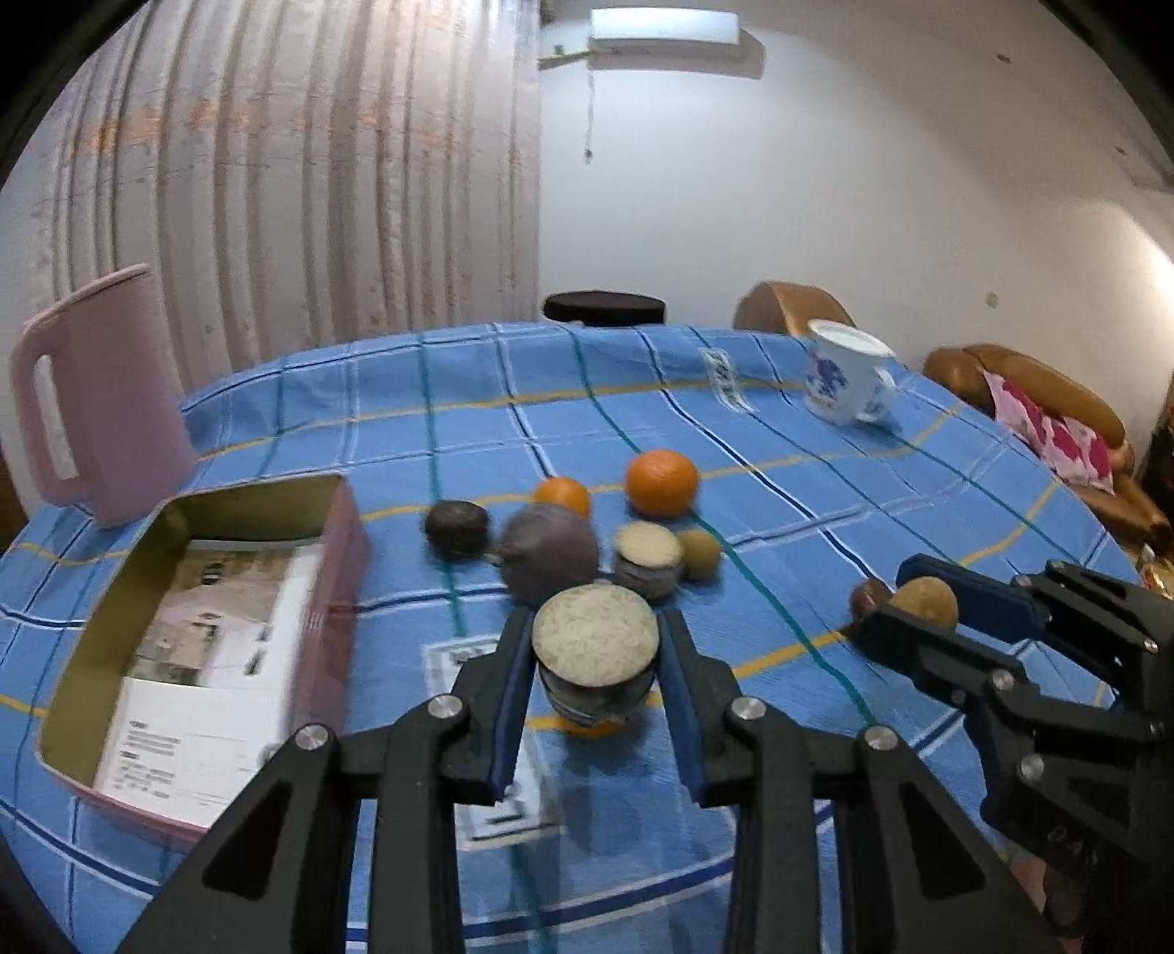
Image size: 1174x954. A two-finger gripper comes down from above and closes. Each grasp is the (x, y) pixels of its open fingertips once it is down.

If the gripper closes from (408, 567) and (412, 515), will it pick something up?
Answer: No

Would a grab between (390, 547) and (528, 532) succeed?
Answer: Yes

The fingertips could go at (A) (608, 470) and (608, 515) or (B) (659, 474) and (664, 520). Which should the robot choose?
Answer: B

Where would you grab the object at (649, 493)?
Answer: [[614, 482], [709, 504]]

